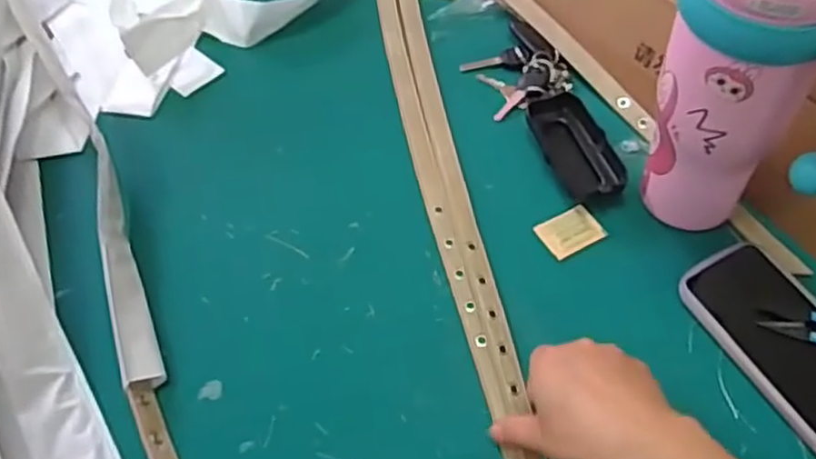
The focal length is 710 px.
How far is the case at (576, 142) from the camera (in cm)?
60.6
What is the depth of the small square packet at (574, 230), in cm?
56.8
